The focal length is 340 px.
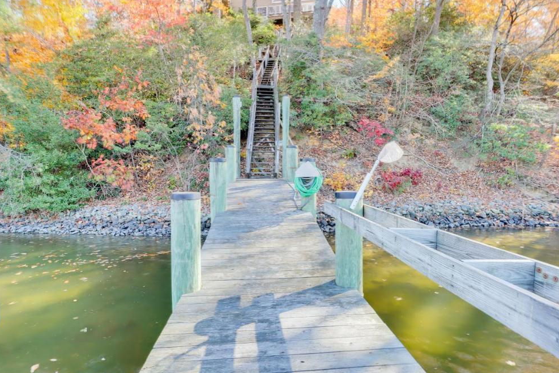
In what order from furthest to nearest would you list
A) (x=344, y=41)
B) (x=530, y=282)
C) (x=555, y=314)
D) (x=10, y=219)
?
(x=344, y=41) → (x=10, y=219) → (x=530, y=282) → (x=555, y=314)

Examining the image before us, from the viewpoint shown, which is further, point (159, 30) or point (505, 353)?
point (159, 30)

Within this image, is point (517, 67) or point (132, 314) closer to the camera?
point (132, 314)

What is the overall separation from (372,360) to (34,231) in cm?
1029

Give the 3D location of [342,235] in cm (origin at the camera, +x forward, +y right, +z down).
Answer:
(338, 64, 49)

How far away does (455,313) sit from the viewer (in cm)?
498

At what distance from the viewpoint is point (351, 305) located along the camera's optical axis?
10.2 feet

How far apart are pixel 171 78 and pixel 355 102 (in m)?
6.45

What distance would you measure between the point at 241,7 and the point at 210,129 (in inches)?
828

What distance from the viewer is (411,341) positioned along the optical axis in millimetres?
4283

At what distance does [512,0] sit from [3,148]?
18.2 m

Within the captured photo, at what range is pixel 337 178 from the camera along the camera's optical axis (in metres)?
10.8

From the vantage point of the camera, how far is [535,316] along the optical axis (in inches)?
46.3

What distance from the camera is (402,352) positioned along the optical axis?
2.38 m

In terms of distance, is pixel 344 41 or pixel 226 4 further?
pixel 226 4

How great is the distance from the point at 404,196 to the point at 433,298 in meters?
5.70

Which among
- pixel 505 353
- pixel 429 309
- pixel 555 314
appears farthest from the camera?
pixel 429 309

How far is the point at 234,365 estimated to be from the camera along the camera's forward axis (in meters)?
2.29

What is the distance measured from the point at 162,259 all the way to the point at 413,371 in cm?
617

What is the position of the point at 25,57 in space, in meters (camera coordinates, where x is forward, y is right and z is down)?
(10.49, -7.67, -3.91)

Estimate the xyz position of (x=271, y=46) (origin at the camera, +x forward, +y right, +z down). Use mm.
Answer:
(21124, -504, -8688)

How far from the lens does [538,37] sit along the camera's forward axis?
43.9ft

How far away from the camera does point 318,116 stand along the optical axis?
12.3 metres
